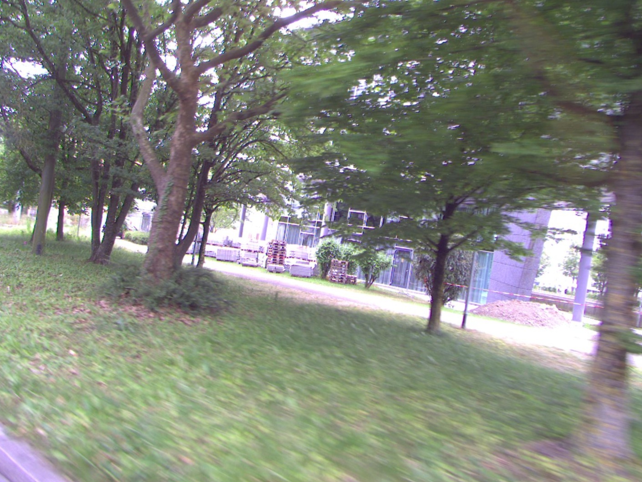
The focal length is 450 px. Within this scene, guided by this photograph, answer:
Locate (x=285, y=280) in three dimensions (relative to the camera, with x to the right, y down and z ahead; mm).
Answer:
(-1677, 1771, 20985)

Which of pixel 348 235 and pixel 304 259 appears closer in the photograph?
pixel 348 235

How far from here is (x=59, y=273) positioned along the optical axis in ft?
35.6

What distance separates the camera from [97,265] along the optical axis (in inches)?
534

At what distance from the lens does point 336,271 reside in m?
22.6

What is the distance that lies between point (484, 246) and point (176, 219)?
7.30 meters

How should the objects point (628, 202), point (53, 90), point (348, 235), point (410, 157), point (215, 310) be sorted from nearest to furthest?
point (628, 202) → point (410, 157) → point (215, 310) → point (348, 235) → point (53, 90)

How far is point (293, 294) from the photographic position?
1555 cm

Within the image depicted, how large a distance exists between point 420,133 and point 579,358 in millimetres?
8394

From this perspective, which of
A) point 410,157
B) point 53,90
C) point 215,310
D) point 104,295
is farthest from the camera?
point 53,90

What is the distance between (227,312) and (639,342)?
685 centimetres

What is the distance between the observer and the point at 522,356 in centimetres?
903

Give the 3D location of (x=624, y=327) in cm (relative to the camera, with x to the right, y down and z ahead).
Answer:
(234, 65, 346)

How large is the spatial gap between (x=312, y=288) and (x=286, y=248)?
10094 millimetres

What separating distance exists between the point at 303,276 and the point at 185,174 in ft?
49.2

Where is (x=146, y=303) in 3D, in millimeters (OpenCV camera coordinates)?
(-2815, 967, 7225)

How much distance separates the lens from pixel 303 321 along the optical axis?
28.5 ft

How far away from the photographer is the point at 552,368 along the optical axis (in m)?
8.04

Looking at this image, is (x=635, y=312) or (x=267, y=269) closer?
(x=635, y=312)

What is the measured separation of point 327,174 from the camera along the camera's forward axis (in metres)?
9.90

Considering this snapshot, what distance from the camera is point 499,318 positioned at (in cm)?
1630

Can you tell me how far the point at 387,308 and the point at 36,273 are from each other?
387 inches
